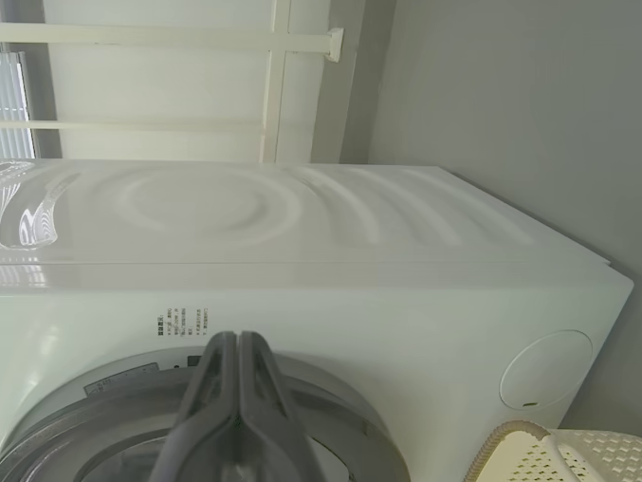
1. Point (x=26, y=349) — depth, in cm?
around 37.5 centimeters
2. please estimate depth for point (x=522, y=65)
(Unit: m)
around 0.767 meters
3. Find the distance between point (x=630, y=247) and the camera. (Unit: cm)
around 58.0 centimeters
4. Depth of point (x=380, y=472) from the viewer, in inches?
around 19.2 inches
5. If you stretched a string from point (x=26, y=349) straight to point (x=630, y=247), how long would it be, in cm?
around 64.0 centimeters
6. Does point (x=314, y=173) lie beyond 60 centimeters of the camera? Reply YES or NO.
YES
